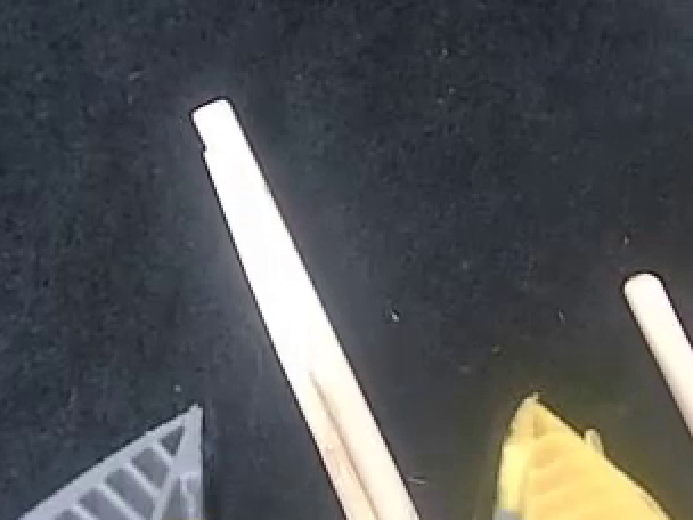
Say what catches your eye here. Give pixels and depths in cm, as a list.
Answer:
- long chopstick (299, 331): 15.7 cm

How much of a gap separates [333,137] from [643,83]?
1.95 inches

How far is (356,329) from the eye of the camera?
16.2 cm

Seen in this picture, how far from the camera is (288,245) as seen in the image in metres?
0.158

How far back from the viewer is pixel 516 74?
16.5 cm

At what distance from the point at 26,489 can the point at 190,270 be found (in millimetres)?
42

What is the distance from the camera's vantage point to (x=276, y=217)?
15.9 cm

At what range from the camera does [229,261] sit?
0.530 ft

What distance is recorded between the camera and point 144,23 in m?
0.162

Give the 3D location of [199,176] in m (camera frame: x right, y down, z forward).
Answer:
(-0.023, -0.013, 0.162)

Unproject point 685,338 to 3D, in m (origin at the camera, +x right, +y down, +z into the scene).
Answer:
(0.053, 0.012, 0.164)

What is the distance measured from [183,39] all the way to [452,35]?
4.2cm

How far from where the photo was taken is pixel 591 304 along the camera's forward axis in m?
0.165

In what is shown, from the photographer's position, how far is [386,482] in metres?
0.155
